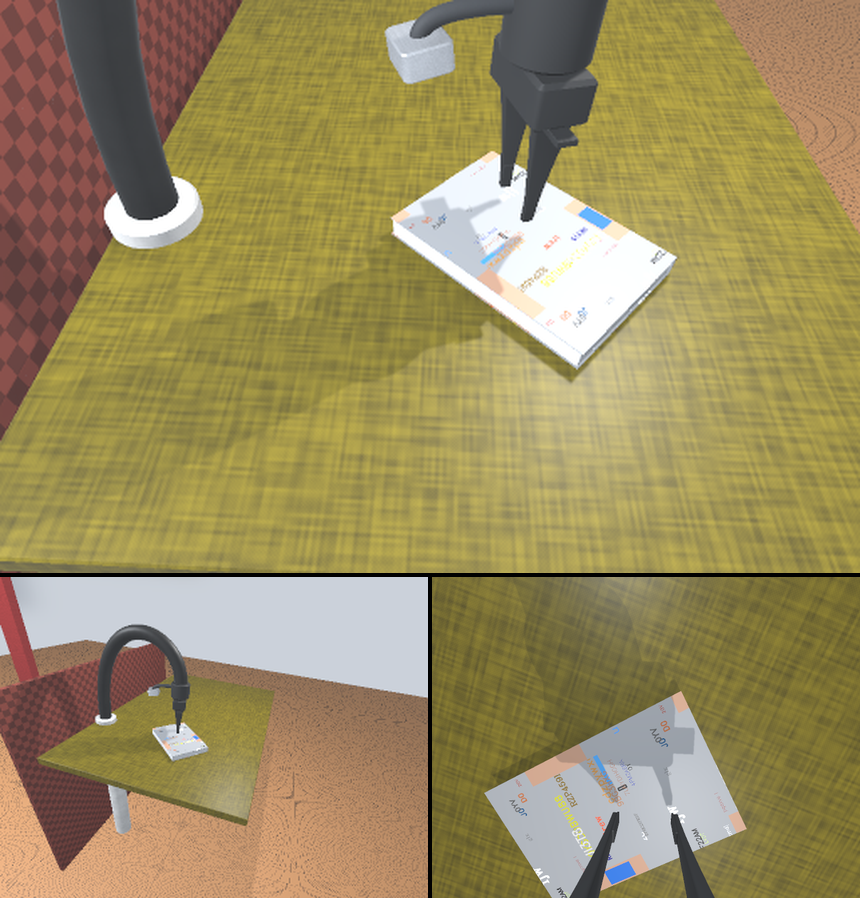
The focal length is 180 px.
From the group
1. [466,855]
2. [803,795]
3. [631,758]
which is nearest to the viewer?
[631,758]

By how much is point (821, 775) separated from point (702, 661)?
180 mm

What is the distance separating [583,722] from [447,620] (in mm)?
176

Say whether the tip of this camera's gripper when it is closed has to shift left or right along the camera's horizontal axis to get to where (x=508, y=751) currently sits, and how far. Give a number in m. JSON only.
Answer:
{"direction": "left", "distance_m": 0.157}

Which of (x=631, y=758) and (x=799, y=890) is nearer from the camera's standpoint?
(x=631, y=758)

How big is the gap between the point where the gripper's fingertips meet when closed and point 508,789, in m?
0.145

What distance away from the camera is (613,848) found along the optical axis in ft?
0.618

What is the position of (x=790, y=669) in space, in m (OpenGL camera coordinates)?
(0.147, 0.069, -0.179)

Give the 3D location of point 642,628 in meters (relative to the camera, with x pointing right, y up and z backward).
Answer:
(-0.003, 0.111, -0.179)

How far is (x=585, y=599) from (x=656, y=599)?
0.234ft

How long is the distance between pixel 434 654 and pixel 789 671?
0.375 meters

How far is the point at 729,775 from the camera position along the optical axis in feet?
0.644

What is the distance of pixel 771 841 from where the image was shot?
0.205 meters

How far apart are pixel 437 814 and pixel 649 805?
10.36 inches

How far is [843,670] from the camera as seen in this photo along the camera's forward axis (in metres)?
0.178

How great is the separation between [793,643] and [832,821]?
0.665 feet

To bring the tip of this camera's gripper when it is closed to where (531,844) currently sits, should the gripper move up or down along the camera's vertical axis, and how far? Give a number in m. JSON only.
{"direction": "down", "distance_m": 0.042}

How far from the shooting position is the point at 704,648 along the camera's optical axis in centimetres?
17.9

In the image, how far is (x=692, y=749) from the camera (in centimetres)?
17.1

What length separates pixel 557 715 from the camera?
194 mm

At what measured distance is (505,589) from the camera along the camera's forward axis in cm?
17.8

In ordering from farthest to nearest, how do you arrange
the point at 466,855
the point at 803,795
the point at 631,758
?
the point at 466,855 > the point at 803,795 > the point at 631,758

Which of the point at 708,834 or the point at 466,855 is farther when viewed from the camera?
the point at 466,855

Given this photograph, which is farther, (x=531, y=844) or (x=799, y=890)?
(x=799, y=890)

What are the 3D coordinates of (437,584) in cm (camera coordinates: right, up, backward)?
(-21.3, 15.7, -18.0)

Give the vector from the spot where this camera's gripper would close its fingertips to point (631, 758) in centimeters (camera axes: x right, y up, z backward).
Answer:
(-1.4, 5.4, -1.1)

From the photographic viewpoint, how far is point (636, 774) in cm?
17.7
